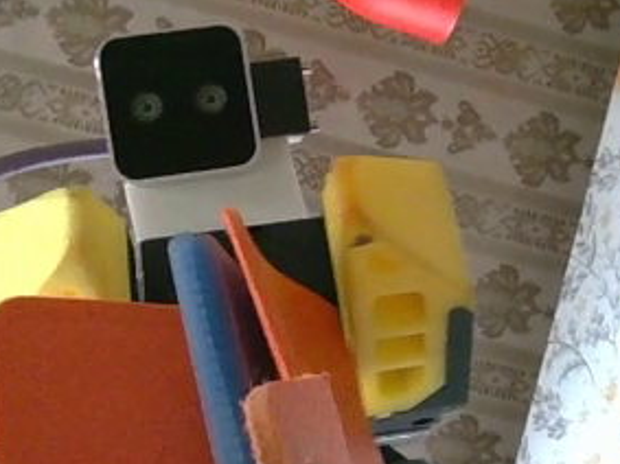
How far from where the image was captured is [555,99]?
0.77 metres

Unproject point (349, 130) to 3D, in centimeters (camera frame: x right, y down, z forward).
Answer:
(3.5, -8.9, 75.3)

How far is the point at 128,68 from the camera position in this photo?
0.24 m

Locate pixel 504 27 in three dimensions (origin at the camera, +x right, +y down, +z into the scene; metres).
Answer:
(0.174, -0.182, 0.760)

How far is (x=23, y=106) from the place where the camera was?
730 millimetres

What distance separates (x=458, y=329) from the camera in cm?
17.5

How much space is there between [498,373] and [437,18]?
0.37 m

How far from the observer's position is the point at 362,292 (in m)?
0.16

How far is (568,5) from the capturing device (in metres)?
0.76

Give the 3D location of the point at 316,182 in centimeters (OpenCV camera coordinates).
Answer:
(0.6, -4.3, 75.3)

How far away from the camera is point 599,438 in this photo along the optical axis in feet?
1.84

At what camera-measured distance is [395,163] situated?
0.17 metres

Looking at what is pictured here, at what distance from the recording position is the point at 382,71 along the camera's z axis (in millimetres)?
753

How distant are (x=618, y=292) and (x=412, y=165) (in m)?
0.46
